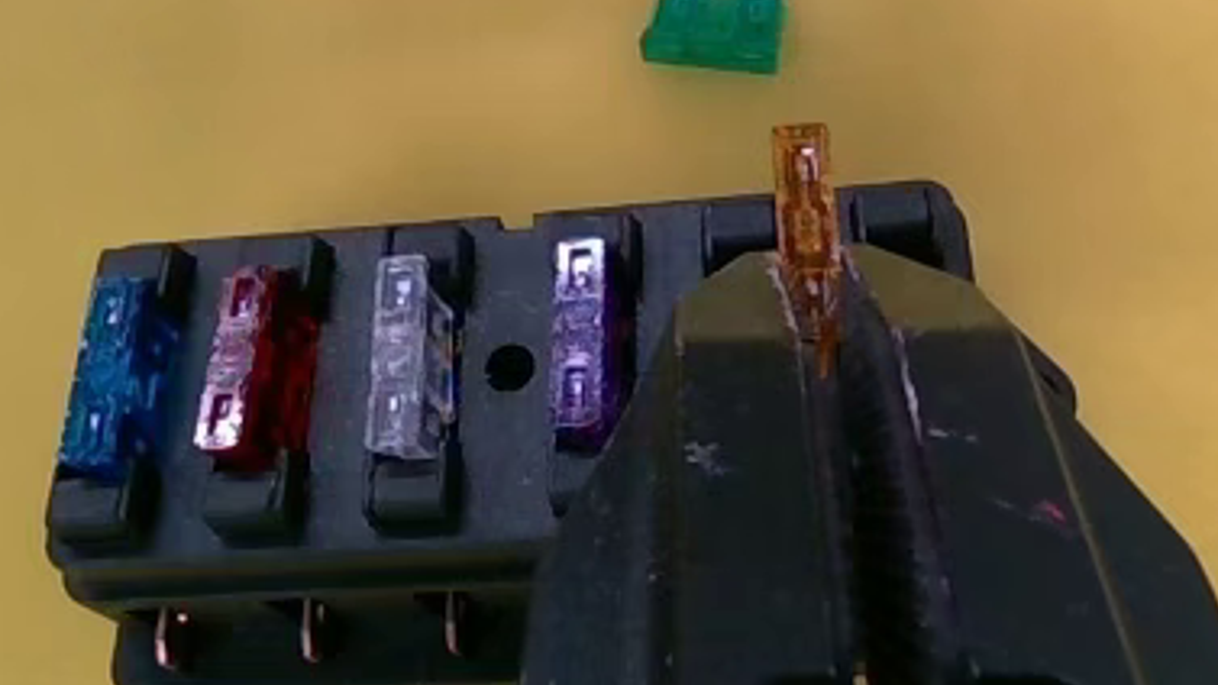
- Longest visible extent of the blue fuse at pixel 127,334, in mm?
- Roughly 21 mm.
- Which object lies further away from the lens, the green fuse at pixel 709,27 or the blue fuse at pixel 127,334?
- The green fuse.
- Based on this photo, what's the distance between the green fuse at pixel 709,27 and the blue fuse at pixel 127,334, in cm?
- Roughly 7.9 cm.
